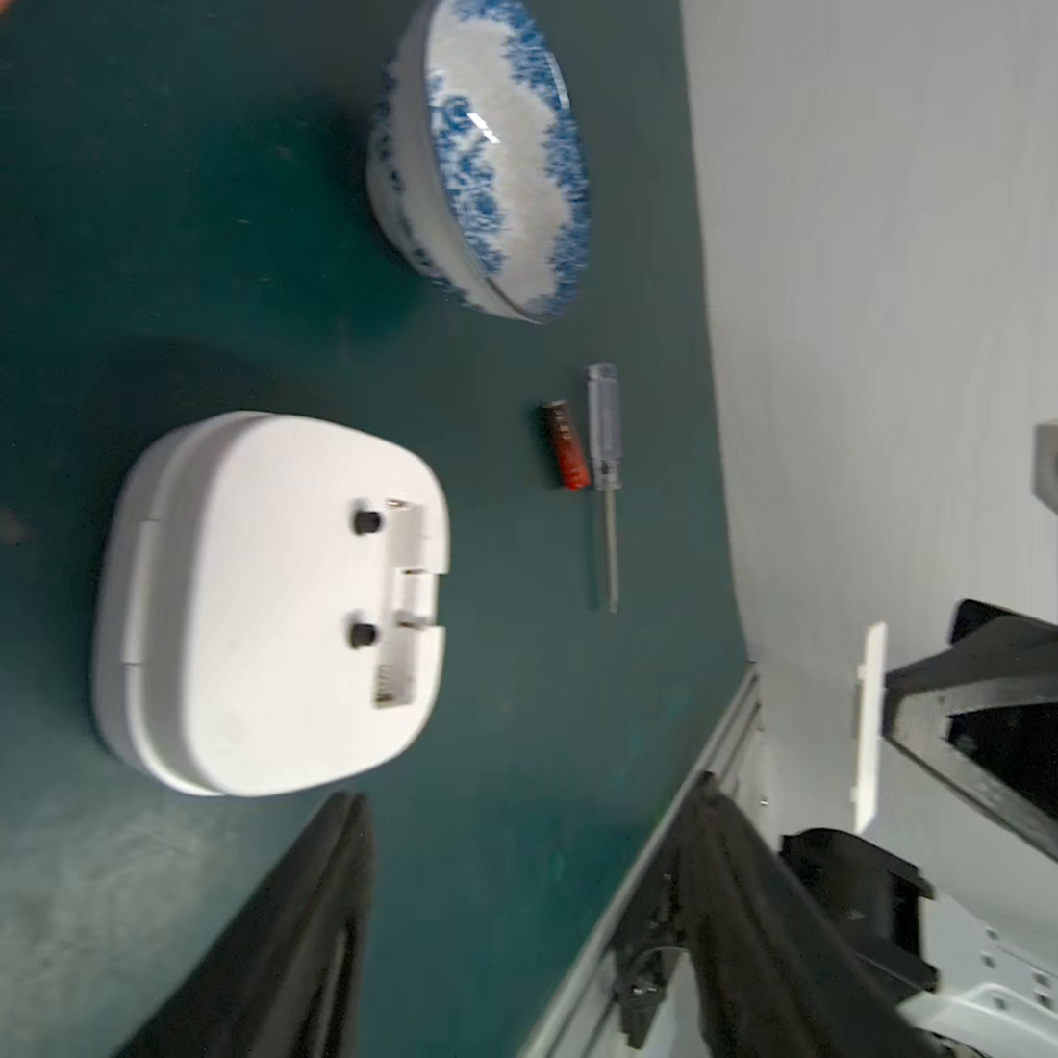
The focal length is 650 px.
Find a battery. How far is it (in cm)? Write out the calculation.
Position in the image: (564, 446)
Edges: (551, 402), (579, 490)
Span in pixels = sqrt((579 - 551)^2 + (490 - 402)^2) = 92 px
True span ≈ 4.8 cm
Distance from the camera = focal length * true span / span in pixels = 650 * 4.8 / 92 = 33.9 cm
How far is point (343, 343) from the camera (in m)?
0.228
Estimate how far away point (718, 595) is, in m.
0.618
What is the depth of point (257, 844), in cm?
18.8
